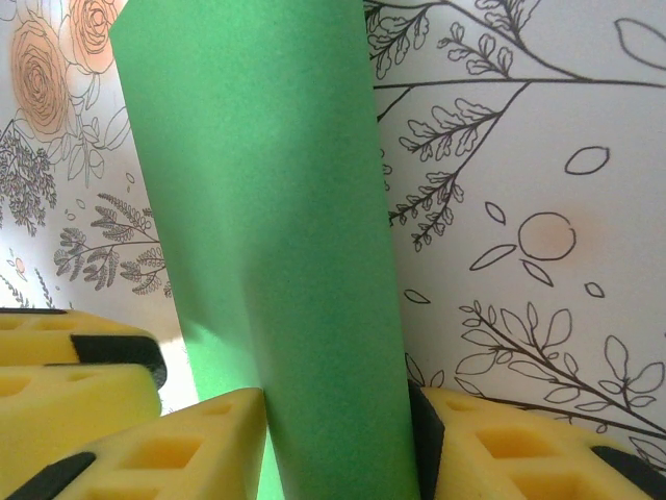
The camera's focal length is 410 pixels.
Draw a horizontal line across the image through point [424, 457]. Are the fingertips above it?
yes
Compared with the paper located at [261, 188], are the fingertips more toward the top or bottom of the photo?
bottom
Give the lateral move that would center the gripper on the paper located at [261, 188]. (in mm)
left: 15 millimetres
